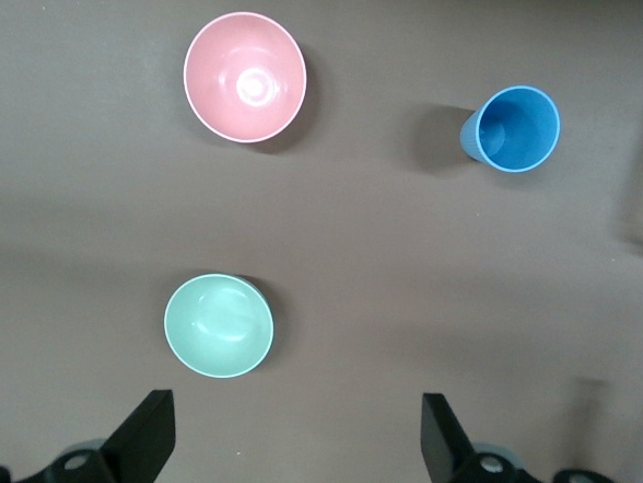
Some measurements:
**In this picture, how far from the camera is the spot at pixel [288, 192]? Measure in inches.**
21.3 in from the camera.

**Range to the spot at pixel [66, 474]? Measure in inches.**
I'd say 4.0 in.

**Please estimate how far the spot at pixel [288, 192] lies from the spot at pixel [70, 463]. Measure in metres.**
Best guess: 0.451 m.

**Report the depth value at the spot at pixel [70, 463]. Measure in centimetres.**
About 10.4 cm.

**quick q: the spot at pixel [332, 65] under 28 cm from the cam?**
no

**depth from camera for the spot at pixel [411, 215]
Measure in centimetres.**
I'd estimate 53.7 cm.

